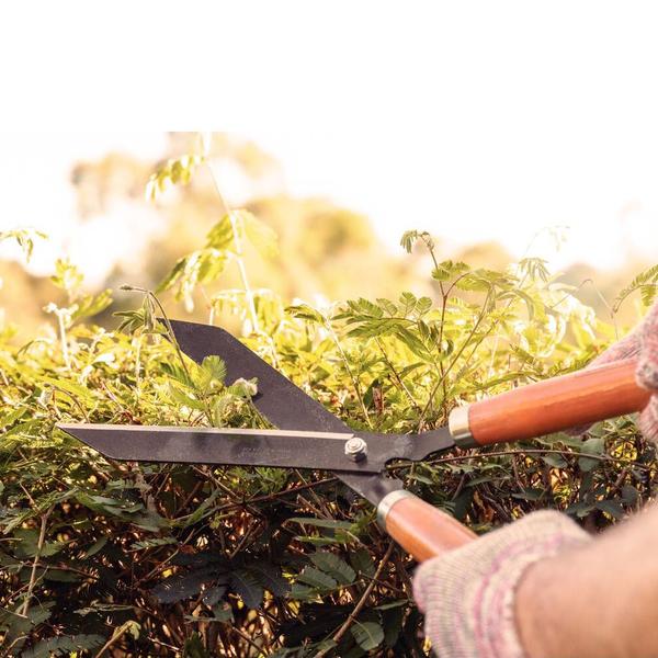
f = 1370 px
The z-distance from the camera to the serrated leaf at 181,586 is 99.7 centimetres.
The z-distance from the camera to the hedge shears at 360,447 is 93.7 centimetres.
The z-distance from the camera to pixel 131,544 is 108.7 centimetres.
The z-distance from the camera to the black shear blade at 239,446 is 95.4 centimetres.
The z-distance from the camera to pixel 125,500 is 103.0 centimetres.
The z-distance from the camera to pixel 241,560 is 102.8 centimetres.
